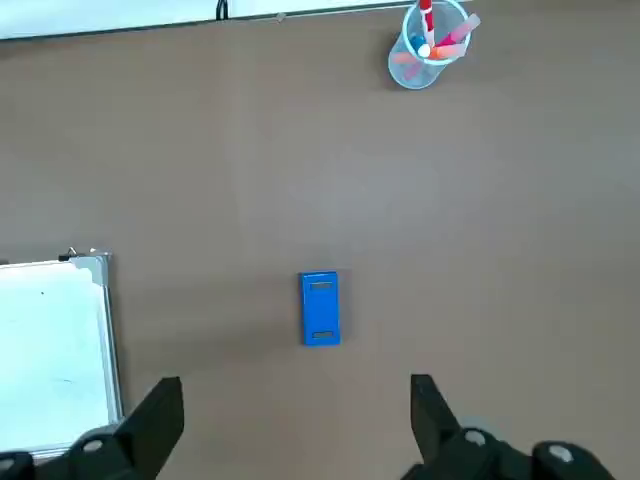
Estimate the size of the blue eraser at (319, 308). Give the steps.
Real size ≈ 10.9 cm
Opposite edges: (318, 272), (322, 345)
Size in the image = √((322 − 318)² + (345 − 272)²) = 73 px
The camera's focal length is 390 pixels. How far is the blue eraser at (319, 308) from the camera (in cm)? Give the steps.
Depth = focal length × real size ÷ size in the image = 390 × 10.9 ÷ 73 = 58.2 cm
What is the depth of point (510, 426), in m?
0.609
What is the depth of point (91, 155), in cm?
58.2
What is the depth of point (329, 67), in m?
0.589
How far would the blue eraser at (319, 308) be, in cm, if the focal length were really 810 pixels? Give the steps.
Depth = focal length × real size ÷ size in the image = 810 × 10.9 ÷ 73 = 120.9 cm
